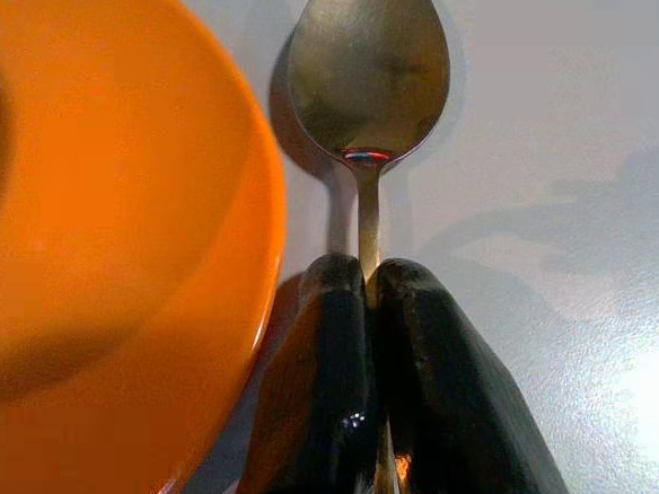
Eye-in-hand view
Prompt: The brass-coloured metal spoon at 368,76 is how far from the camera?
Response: 11.4 cm.

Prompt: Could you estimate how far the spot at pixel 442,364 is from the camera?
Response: 6.4 cm.

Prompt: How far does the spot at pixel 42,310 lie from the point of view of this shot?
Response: 11.6 cm.

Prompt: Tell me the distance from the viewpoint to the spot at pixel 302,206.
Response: 12.7 cm.

